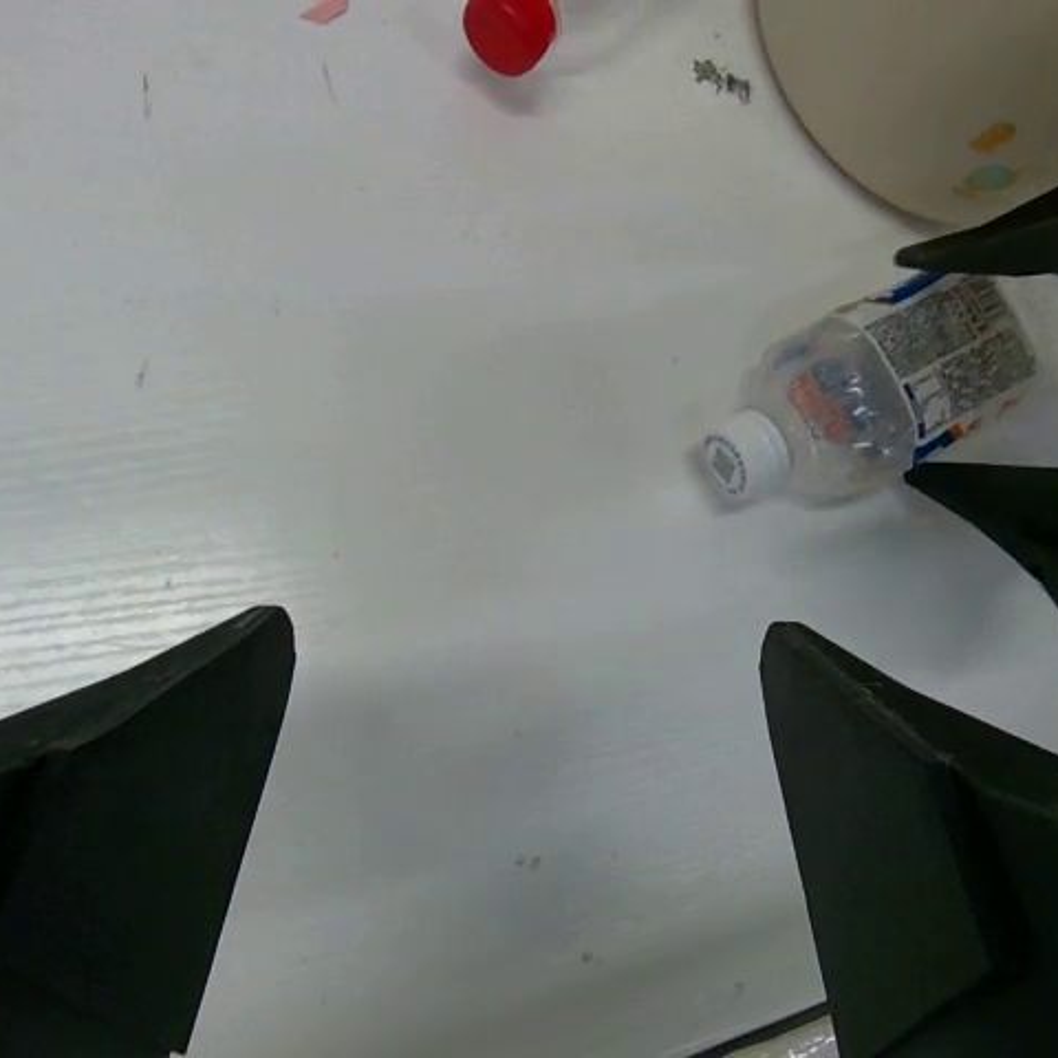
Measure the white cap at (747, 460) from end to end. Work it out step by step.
True size: about 3.0 cm
Edges: (726, 422), (767, 494)
Size in the image = sqrt((767 - 726)^2 + (494 - 422)^2) = 83 px
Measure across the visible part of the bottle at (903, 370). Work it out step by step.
True size: about 6.1 cm
Edges: (866, 300), (944, 446)
Size in the image = sqrt((944 - 866)^2 + (446 - 300)^2) = 166 px
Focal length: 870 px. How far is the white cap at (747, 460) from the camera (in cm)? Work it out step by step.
Depth = focal length * true size / size in the image = 870 * 3.0 / 83 = 31.4 cm
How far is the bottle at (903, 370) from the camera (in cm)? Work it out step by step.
Depth = focal length * true size / size in the image = 870 * 6.1 / 166 = 32.0 cm
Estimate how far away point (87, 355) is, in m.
0.280
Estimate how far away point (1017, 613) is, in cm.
38.8
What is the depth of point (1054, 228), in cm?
25.2
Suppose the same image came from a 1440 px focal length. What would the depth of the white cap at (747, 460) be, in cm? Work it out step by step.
Depth = focal length * true size / size in the image = 1440 * 3.0 / 83 = 52.0 cm
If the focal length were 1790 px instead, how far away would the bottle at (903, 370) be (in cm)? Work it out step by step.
Depth = focal length * true size / size in the image = 1790 * 6.1 / 166 = 65.8 cm
